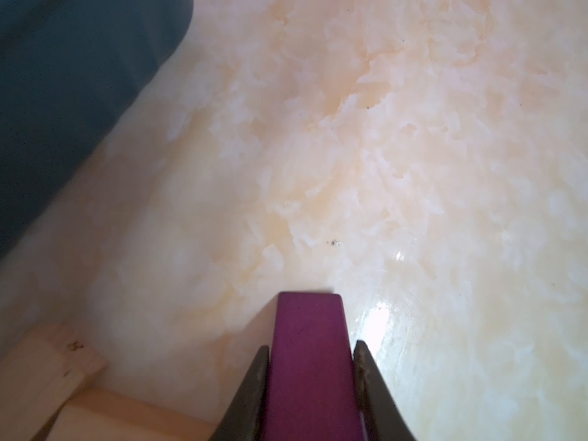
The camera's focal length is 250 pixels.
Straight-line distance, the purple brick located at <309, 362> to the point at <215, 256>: 5.9 centimeters.
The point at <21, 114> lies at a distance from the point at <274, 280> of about 9.8 centimeters.
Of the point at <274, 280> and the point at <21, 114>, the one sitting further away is the point at <274, 280>.
